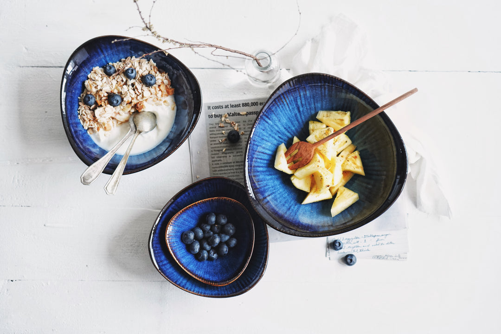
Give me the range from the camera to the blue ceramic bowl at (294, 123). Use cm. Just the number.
59.8
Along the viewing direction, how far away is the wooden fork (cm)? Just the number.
56.7
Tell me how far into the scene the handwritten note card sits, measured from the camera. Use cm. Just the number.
63.8
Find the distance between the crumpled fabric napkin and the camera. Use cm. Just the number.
62.7
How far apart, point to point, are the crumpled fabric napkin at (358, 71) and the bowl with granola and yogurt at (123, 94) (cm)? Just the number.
32.5
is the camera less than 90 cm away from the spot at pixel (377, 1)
yep
